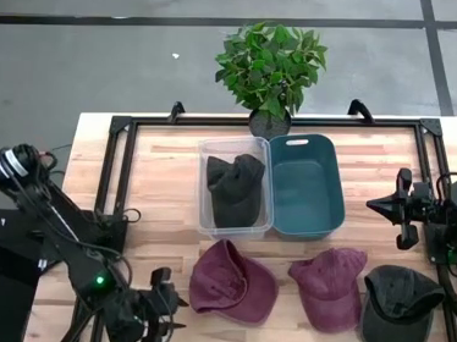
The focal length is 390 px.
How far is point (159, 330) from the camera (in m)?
0.813
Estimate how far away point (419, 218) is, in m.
0.871
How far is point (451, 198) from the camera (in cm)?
80.4
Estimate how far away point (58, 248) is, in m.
0.694
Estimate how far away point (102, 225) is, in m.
0.926
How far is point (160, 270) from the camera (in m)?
0.871
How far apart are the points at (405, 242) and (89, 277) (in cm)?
63.5
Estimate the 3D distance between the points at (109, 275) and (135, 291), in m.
0.095
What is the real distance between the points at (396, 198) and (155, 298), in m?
0.564
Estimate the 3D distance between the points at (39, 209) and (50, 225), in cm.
3.3
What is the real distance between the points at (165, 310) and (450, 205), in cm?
62.4
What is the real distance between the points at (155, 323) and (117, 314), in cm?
13.7
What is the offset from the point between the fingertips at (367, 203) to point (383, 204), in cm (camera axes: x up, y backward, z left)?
-0.2, 1.5, -3.2
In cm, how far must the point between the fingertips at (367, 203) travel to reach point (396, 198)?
6.6
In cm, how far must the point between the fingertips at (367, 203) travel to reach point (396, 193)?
6.9
